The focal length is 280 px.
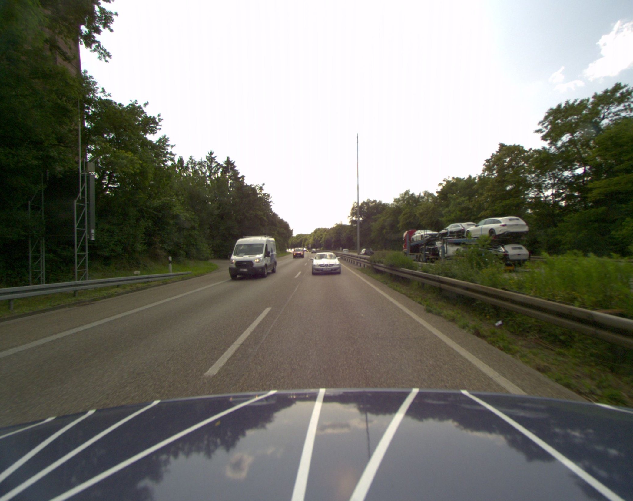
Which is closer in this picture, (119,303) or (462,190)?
(119,303)

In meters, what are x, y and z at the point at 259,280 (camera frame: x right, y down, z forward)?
(-3.16, 1.67, 15.46)

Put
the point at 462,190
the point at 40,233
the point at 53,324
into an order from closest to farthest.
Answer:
1. the point at 53,324
2. the point at 40,233
3. the point at 462,190

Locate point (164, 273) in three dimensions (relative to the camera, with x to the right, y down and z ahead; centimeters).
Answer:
(-964, 149, 1781)

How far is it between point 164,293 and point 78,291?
2.84m

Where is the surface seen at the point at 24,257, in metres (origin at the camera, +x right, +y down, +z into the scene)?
(-11.98, 0.30, 11.61)

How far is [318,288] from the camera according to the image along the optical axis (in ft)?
37.8

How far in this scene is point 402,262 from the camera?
10911 mm

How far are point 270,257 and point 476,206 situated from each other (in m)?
28.7

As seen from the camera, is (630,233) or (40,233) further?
(630,233)

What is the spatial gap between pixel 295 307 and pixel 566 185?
28.5 meters

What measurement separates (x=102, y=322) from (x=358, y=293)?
24.8 feet

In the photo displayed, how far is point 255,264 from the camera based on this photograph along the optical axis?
15.1m

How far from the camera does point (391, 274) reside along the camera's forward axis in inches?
462

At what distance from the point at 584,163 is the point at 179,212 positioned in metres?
33.1

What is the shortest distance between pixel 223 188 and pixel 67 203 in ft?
99.7

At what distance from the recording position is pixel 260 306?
8.31 metres

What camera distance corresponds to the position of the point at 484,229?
62.6 ft

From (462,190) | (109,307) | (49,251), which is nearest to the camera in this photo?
(109,307)

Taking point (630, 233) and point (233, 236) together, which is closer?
point (630, 233)

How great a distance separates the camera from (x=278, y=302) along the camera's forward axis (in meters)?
8.76

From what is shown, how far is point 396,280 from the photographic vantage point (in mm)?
12068

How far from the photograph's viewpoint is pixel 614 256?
18.9 m
